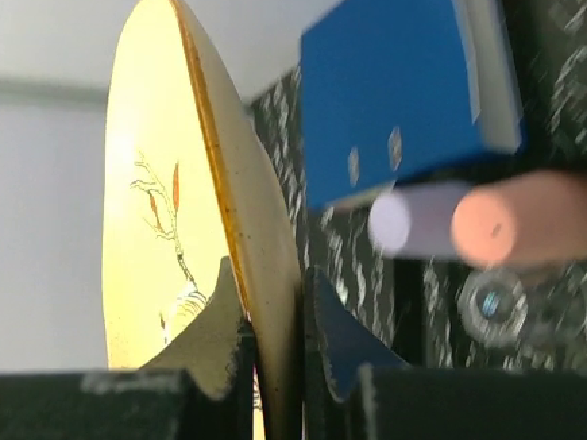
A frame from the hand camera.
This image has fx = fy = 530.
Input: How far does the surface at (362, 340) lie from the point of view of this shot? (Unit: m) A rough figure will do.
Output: 0.09 m
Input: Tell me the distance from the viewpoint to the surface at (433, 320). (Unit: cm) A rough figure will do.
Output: 68 cm
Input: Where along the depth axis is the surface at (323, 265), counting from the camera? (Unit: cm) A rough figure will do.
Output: 89 cm
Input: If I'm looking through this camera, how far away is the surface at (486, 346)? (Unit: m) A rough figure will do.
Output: 0.61 m
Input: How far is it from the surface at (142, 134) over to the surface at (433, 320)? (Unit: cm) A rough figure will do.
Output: 54 cm
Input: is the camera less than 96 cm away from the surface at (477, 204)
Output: Yes
